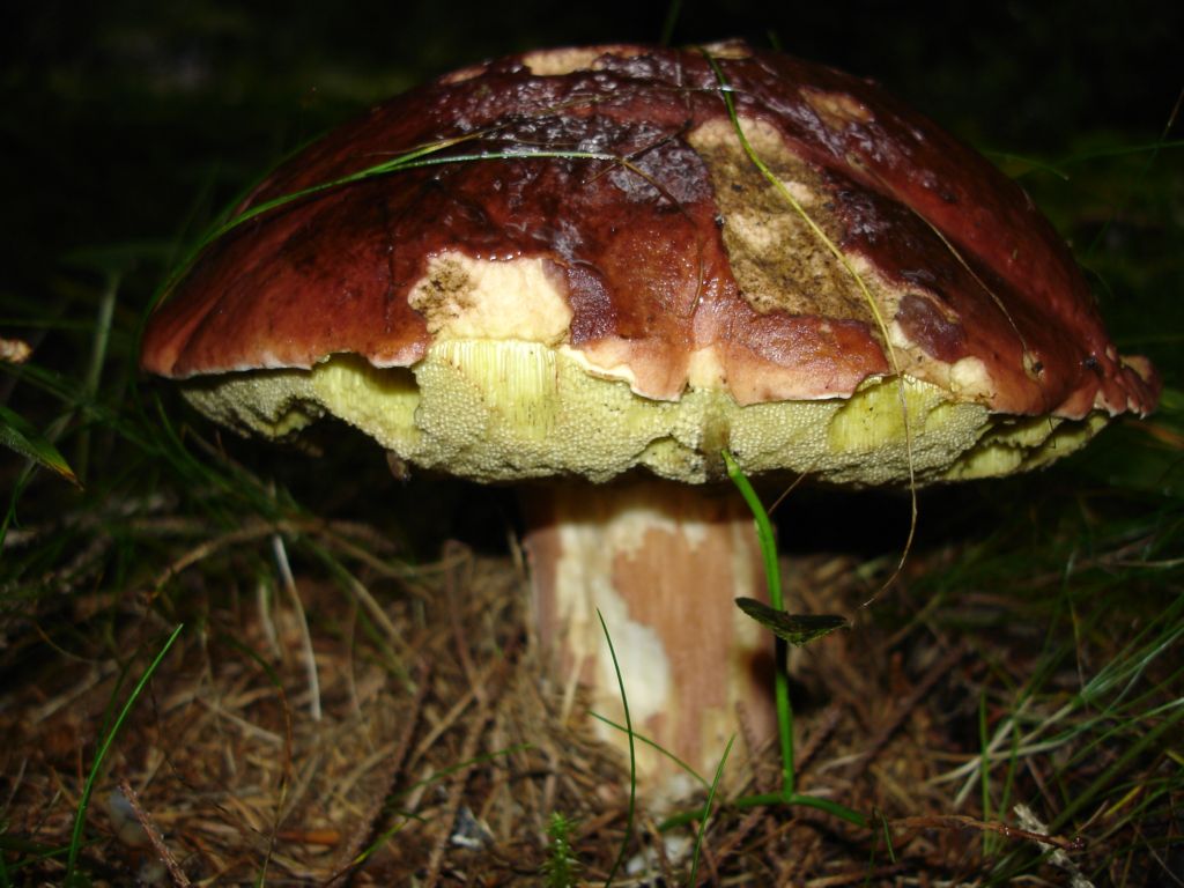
In this picture, how far from the camera is the surface at (532, 216)?
=> approximately 183 millimeters
How far do you reckon the surface at (320, 383) is from the mushroom stem at pixel (653, 615)?
=> approximately 86 millimeters
What depth does the camera see the surface at (808, 415) at?
=> approximately 178 millimeters
Work out which of the mushroom and the mushroom stem at pixel (653, 615) is closer to the camera.
=> the mushroom
